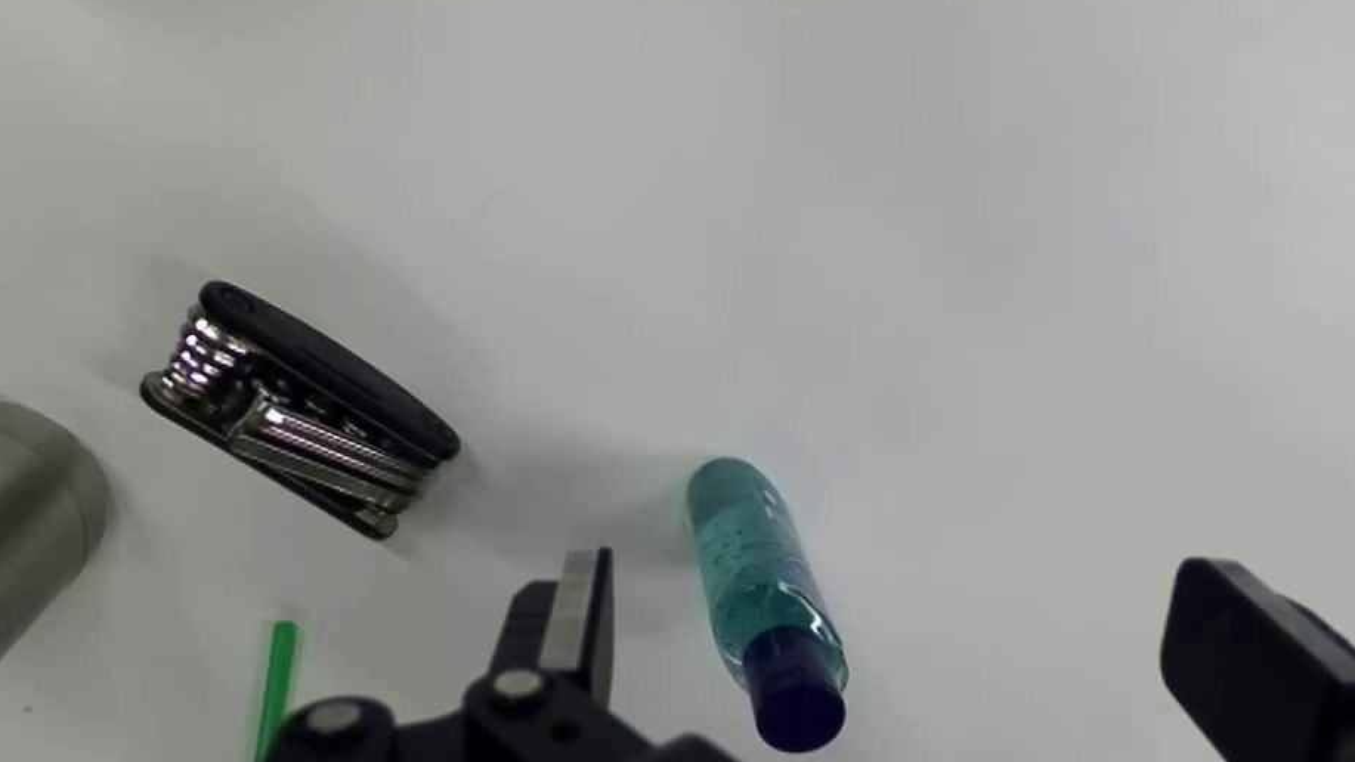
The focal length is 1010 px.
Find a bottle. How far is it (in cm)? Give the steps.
Position in the image: (772, 625)
Edges: (710, 626), (814, 584)
Size in pixels = √((814 - 710)² + (626 - 584)²) = 112 px
Actual size ≈ 3.1 cm
Distance from the camera = focal length · actual size / size in pixels = 1010 · 3.1 / 112 = 28.0 cm
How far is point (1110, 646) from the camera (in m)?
0.397
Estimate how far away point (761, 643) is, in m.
0.273
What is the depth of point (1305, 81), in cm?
30.7
